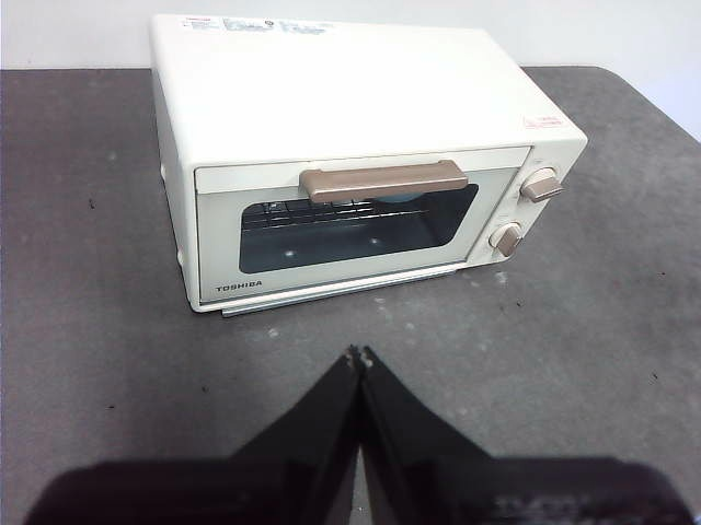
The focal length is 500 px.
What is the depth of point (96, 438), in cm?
40.0
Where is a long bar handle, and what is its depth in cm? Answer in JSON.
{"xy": [385, 181], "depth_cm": 38.1}
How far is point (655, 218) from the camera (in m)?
0.767
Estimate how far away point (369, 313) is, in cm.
53.6
